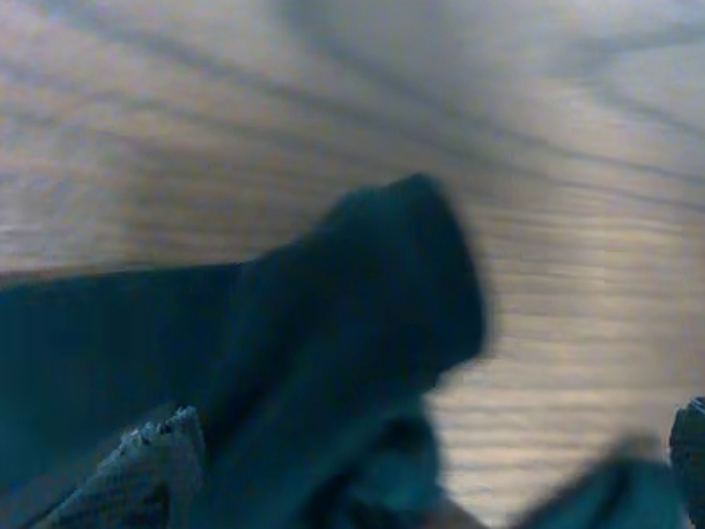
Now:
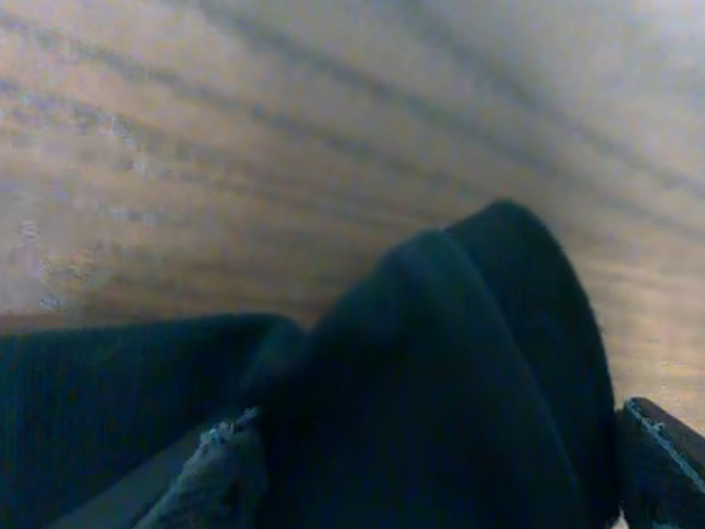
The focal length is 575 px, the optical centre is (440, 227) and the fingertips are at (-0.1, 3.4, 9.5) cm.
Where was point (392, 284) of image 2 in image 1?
[338, 229]
